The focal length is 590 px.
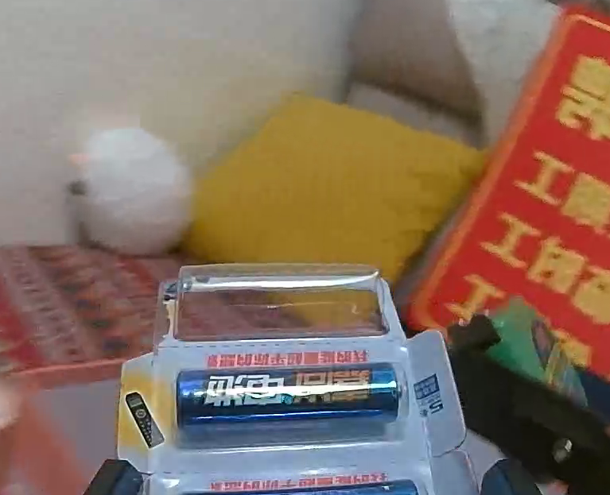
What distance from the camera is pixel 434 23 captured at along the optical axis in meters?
0.87

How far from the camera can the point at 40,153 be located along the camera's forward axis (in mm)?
753

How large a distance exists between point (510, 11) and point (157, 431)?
84.5cm

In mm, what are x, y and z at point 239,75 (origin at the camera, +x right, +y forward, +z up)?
(-106, 934, 280)

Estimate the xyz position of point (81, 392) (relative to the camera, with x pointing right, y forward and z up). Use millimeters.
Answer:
(-139, 342, -87)

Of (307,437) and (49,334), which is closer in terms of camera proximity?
(307,437)

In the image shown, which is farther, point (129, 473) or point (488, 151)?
point (488, 151)

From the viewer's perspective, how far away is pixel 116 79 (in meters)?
0.79

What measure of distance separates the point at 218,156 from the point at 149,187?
8.31 inches

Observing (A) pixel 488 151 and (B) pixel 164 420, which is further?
(A) pixel 488 151

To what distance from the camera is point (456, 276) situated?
0.79m

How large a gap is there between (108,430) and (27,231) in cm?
50.8

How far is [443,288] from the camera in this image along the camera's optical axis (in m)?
0.80

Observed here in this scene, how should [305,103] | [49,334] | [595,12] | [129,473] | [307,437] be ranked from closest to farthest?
1. [129,473]
2. [307,437]
3. [49,334]
4. [595,12]
5. [305,103]

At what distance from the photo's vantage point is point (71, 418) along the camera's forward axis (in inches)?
13.60

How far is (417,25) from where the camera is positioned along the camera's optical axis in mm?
901

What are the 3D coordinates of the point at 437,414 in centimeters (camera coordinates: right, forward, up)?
(2.7, 11.6, -3.4)

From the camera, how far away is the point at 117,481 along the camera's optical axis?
0.284ft

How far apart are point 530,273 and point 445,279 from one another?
0.12 m

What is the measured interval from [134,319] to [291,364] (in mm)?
571

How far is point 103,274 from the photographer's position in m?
0.72

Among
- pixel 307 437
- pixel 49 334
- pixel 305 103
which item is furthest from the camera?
pixel 305 103

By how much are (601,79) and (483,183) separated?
21.8cm
